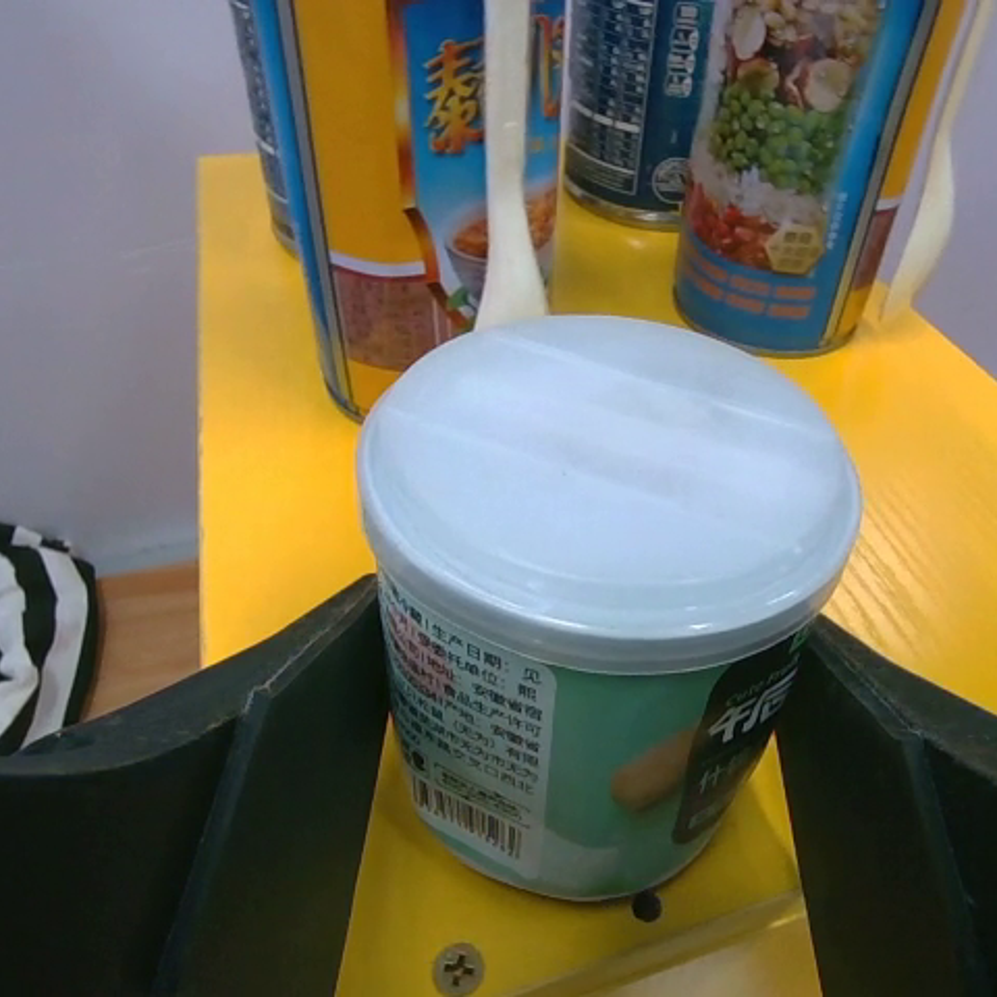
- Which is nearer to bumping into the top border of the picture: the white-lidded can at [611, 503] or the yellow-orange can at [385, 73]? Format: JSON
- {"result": "the yellow-orange can"}
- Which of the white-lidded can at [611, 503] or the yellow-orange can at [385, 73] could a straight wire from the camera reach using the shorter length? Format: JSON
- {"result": "the white-lidded can"}
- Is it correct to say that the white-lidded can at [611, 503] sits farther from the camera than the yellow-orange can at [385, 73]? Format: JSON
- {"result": "no"}
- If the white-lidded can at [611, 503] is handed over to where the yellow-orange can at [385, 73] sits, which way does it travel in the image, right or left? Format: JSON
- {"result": "left"}
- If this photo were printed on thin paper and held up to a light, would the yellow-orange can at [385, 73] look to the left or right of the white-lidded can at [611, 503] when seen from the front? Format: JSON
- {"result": "left"}
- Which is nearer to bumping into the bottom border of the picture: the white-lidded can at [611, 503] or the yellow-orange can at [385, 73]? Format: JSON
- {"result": "the white-lidded can"}
